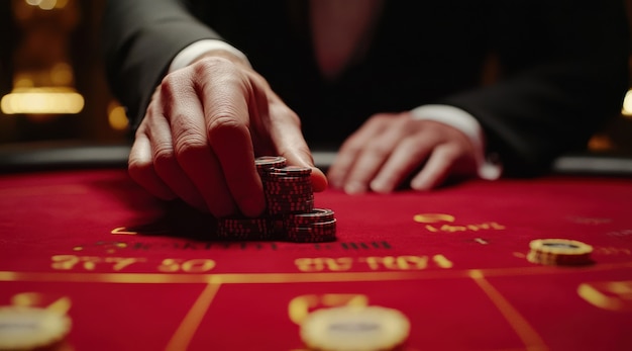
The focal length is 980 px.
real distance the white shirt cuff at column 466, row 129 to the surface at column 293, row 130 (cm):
18.5
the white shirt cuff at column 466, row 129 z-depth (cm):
70.1
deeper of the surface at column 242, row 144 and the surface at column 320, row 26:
surface at column 320, row 26
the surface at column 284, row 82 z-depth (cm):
92.5
